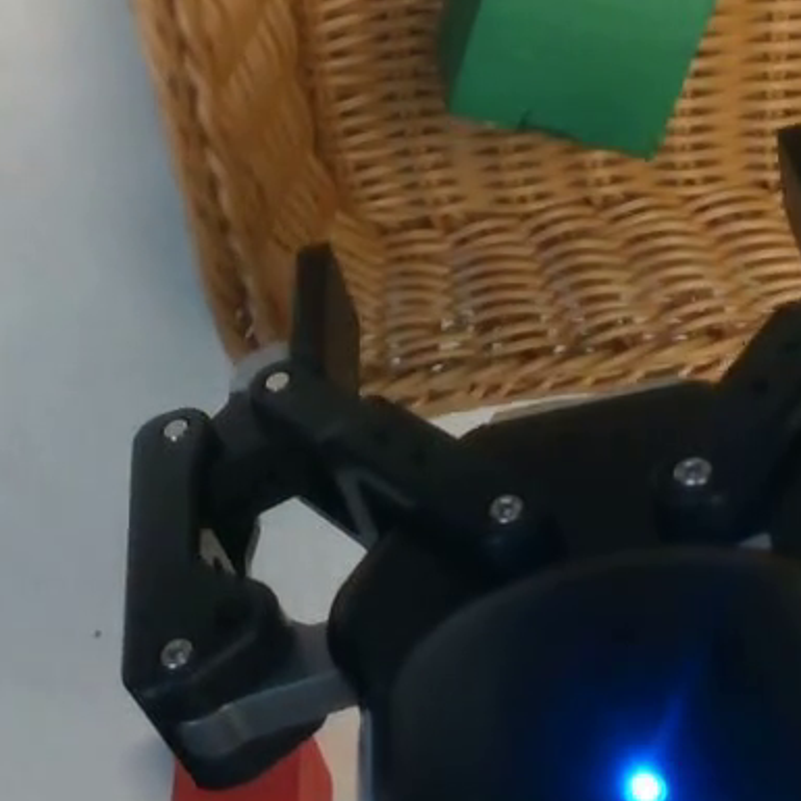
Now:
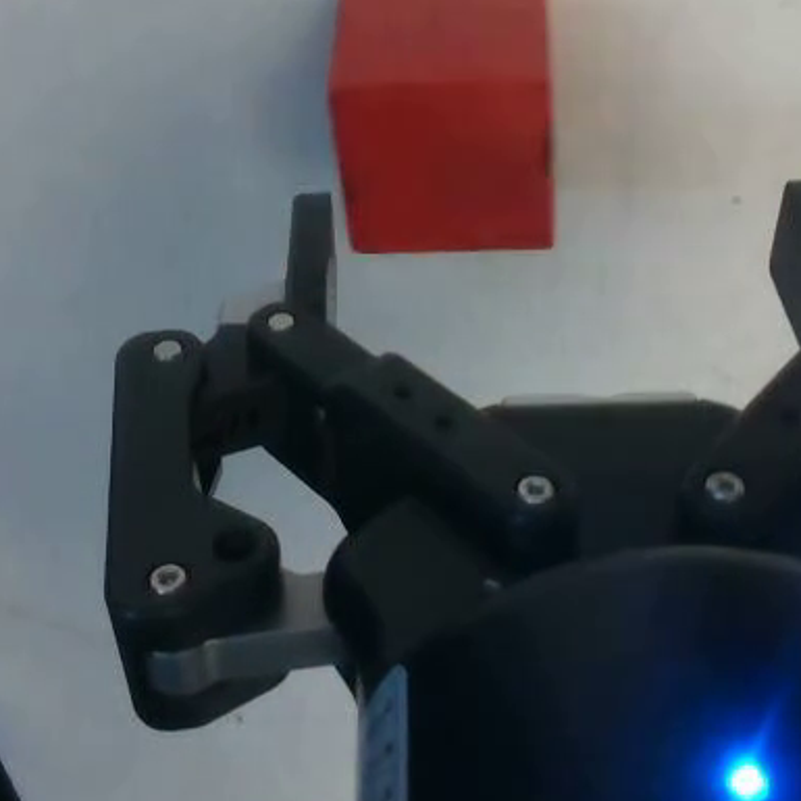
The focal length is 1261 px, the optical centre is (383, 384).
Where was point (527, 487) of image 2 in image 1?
moved
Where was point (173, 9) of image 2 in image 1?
[73, 761]
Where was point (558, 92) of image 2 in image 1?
[328, 757]
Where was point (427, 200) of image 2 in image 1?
out of view
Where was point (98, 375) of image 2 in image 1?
out of view
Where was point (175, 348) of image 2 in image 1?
moved
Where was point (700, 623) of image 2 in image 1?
on the gripper
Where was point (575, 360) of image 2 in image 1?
out of view
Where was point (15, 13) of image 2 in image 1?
out of view
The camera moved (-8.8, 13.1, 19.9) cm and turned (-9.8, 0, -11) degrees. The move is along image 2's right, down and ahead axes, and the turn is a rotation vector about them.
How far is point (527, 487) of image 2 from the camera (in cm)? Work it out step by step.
Match in image 1: it moved, so can't triangulate
Estimated depth ~ 13.9 cm
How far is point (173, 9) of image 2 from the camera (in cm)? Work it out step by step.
Match in image 1: (73, 761)
Lens distortion: small
With the camera's turn undone = (73, 761) rotated by (9.8, 0, 11) degrees = (39, 474)
Disparity in y = 474 - 9 = 465 px
Pixels from centre = 474 - 384 = 90 px
Depth = (focal length * move down - pixels from centre * move ahead) / disparity = (1261 * 13.1 - 90 * 19.9) / 465 = (16519.1 - 1791) / 465 = 14728.1 / 465 = 31.7 cm
